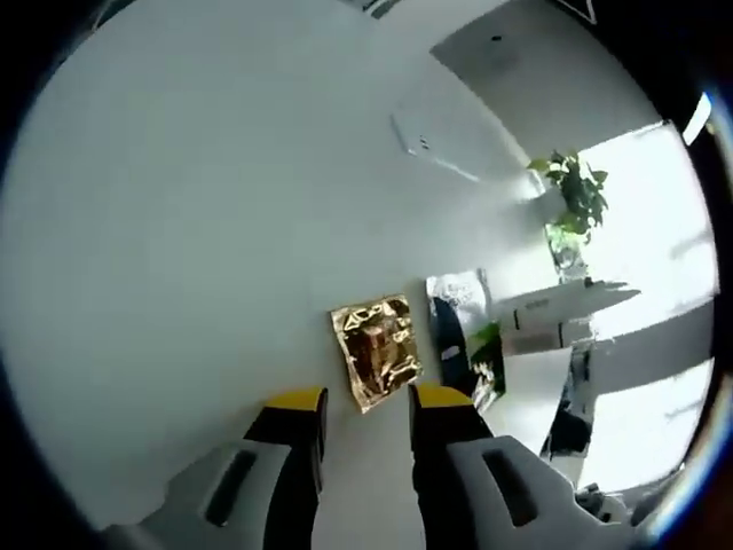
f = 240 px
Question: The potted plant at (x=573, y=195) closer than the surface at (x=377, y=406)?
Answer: no

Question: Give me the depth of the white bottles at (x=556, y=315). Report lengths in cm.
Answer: ~18.5 centimetres

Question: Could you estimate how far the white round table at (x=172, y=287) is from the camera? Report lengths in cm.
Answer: ~8.6 centimetres

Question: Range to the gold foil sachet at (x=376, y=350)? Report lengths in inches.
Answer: ~5.7 inches

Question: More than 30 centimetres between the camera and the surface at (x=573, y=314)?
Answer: no

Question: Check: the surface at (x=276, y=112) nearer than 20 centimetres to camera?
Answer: yes

